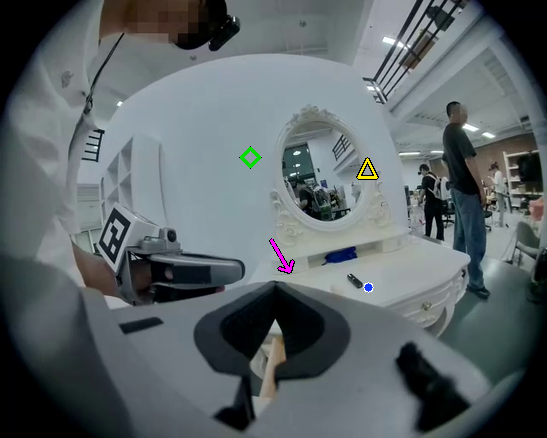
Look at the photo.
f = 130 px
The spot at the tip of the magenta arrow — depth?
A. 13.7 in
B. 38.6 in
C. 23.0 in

C

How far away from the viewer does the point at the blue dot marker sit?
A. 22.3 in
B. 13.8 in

B

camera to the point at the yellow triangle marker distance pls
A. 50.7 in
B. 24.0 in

B

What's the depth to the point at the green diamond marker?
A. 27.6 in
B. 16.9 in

A

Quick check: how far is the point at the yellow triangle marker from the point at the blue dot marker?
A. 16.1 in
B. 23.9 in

B

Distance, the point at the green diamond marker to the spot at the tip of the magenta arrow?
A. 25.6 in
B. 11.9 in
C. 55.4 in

A

